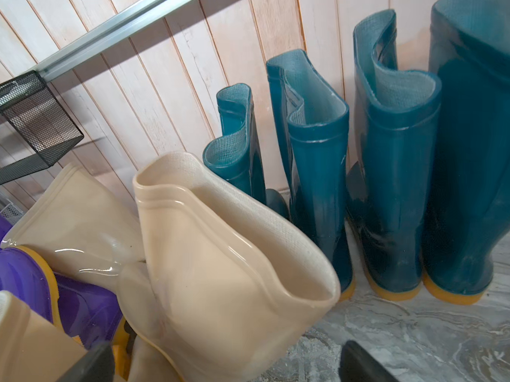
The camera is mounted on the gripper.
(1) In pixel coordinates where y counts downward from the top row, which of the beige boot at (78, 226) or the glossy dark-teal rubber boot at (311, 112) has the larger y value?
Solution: the beige boot
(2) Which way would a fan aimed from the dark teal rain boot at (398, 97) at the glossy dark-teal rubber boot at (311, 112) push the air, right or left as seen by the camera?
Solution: left
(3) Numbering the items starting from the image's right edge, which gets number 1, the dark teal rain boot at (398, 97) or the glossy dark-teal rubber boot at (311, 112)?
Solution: the dark teal rain boot
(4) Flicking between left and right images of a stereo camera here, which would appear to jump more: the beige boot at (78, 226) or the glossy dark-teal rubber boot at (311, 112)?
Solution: the glossy dark-teal rubber boot
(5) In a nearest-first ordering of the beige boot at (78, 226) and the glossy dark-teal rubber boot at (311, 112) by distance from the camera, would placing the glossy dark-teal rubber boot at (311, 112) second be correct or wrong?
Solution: wrong
